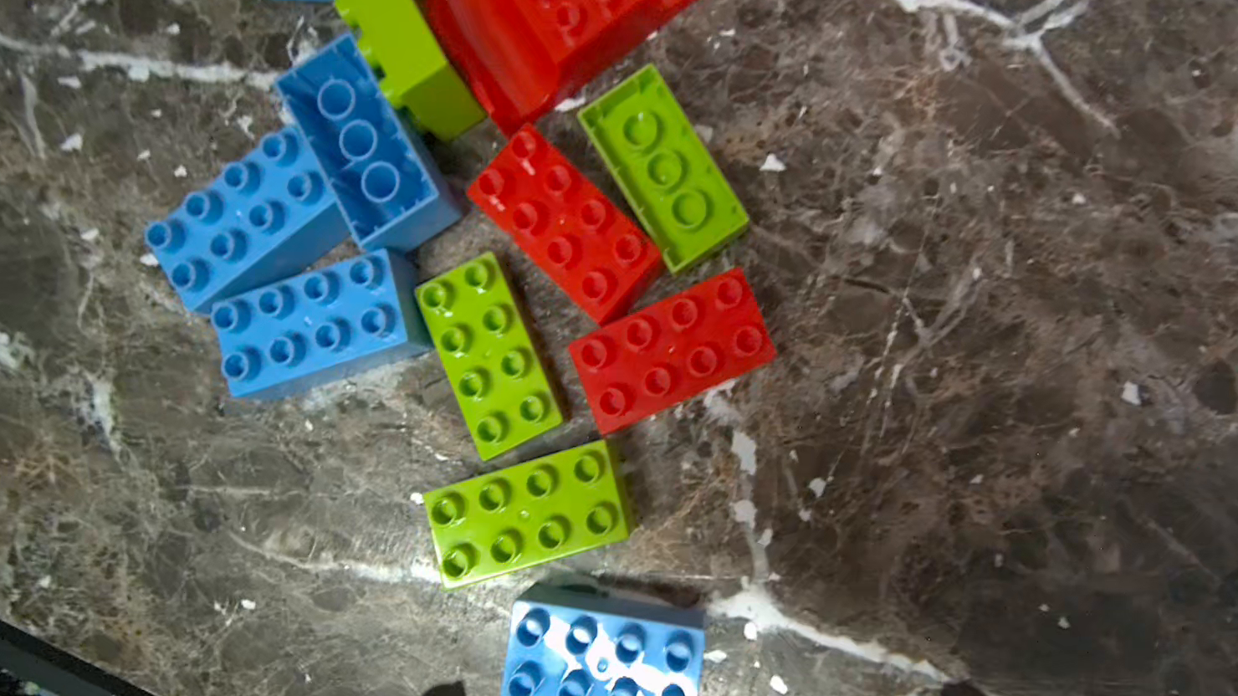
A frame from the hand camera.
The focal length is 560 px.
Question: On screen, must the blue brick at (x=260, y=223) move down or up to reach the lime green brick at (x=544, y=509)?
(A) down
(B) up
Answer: A

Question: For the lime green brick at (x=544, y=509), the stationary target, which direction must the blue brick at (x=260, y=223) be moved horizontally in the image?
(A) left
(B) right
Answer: B

